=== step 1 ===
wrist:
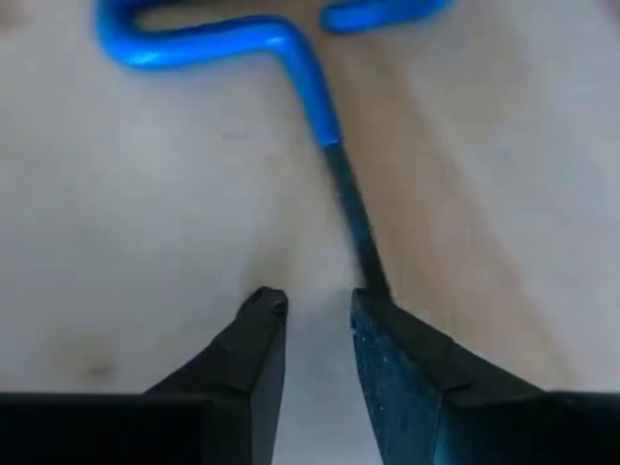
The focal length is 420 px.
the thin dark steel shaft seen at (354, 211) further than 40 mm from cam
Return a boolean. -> True
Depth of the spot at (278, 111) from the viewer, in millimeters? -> 105
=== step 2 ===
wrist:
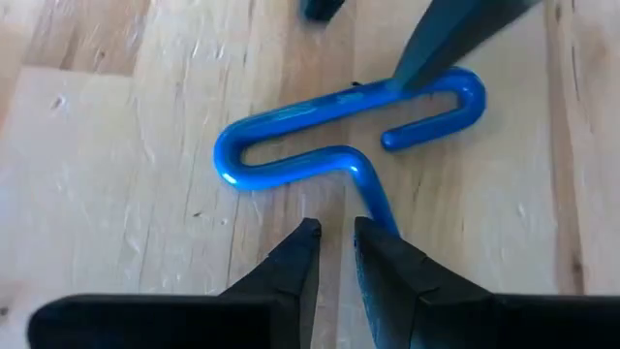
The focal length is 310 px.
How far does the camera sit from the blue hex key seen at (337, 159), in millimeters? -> 113
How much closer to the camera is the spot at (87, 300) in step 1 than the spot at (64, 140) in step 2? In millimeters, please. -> 22
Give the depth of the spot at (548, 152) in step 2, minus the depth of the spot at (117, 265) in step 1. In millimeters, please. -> 26
